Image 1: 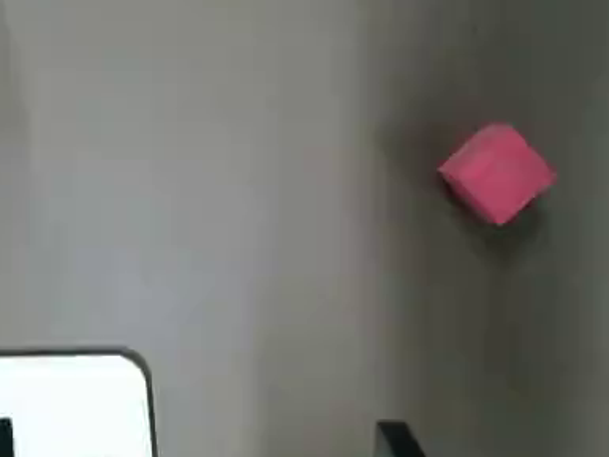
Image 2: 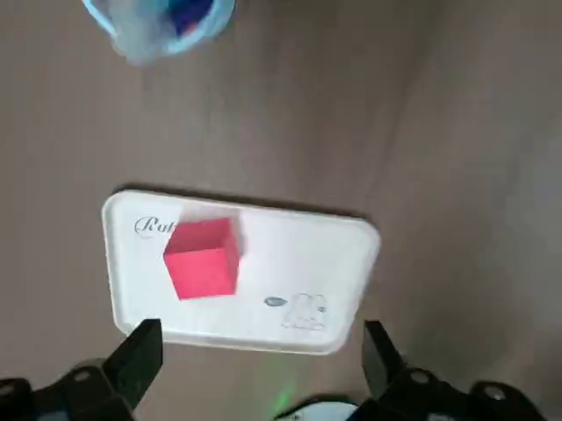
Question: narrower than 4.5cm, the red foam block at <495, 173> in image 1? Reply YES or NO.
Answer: NO

